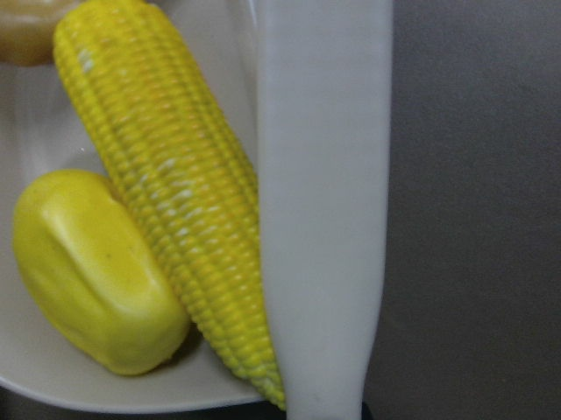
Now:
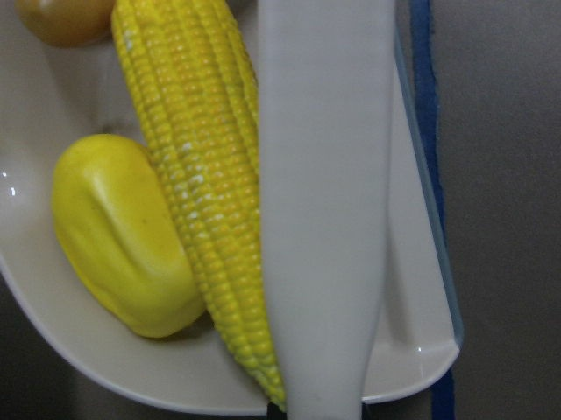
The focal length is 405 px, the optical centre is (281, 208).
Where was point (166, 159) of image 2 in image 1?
moved
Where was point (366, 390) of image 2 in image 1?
hidden
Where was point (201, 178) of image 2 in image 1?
moved
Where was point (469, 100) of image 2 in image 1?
hidden
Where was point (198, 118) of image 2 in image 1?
moved
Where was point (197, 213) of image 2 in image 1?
moved
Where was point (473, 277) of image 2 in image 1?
hidden
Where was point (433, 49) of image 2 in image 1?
hidden
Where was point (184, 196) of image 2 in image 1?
moved
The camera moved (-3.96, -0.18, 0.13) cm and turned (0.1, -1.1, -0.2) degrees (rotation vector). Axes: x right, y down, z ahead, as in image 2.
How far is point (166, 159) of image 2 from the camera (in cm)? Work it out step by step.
Match in image 1: it moved, so can't triangulate
Estimated depth ≈ 14.4 cm
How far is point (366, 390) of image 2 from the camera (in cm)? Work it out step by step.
Match in image 1: hidden, so can't triangulate
Estimated depth ≈ 16.6 cm
